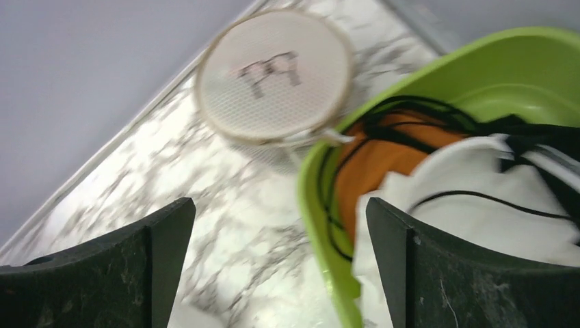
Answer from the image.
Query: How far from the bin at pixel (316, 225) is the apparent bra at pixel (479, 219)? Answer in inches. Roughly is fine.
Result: 6 in
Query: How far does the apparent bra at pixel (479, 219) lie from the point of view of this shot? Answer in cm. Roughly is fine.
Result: 22 cm
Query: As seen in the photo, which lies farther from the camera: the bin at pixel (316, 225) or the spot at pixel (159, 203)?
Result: the spot at pixel (159, 203)
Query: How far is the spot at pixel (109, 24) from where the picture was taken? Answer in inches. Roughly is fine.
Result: 18 in
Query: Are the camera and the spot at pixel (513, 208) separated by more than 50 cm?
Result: no
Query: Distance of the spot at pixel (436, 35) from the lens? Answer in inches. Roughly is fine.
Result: 15 in
